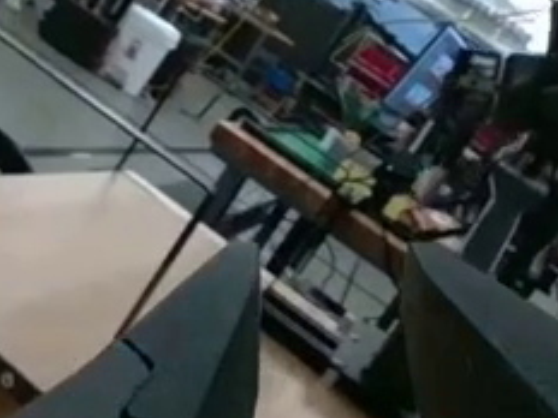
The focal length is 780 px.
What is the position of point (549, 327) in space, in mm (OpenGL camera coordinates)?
(27, -12, -79)

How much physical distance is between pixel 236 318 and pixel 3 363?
1.149 feet

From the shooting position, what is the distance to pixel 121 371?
0.069m

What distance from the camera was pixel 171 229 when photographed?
0.734 meters

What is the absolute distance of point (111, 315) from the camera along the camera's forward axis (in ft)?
1.666

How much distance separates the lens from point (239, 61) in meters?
4.424

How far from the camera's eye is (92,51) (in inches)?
179.53

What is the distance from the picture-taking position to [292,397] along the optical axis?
2.246 ft

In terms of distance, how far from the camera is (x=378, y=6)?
15.056 ft

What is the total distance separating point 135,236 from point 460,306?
590 millimetres

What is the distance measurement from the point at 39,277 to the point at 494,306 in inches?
17.61

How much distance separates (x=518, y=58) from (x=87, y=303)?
36.9 cm

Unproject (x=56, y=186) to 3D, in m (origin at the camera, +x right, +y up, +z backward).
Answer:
(-0.186, 0.020, -0.649)

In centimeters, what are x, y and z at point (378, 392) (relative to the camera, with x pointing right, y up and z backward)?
(9.5, -17.4, -76.3)

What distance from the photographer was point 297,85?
4411mm

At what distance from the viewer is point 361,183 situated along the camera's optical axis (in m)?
1.790
